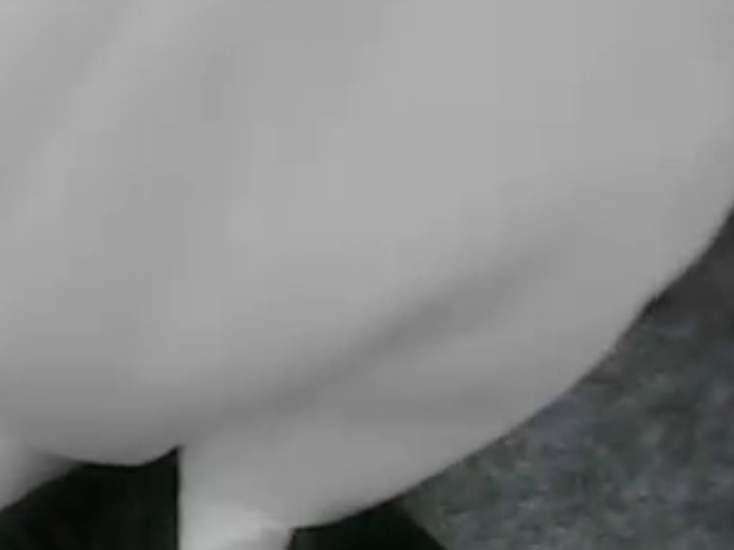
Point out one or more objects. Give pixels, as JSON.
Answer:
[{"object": "white shirt", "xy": [55, 133]}]

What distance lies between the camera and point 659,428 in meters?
0.121

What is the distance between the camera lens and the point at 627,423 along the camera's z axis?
12.1 cm

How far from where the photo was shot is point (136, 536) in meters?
0.118

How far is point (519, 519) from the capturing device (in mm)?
126
